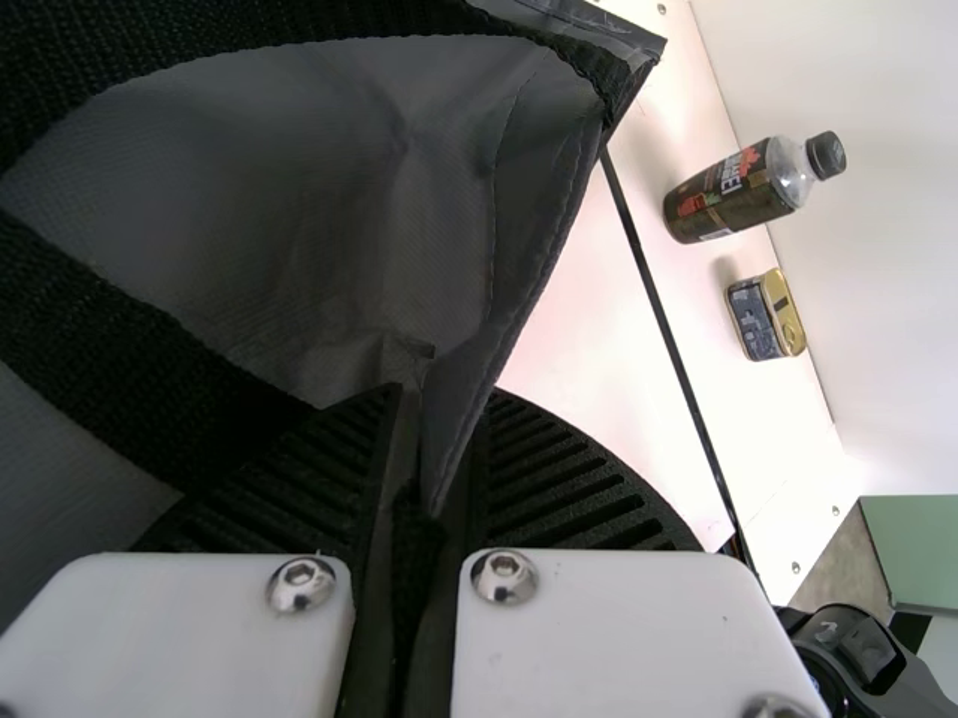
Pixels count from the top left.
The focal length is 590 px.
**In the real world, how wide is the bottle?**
7.1 centimeters

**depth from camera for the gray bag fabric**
19.6 centimeters

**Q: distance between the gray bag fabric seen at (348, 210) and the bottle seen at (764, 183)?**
46.9 centimeters

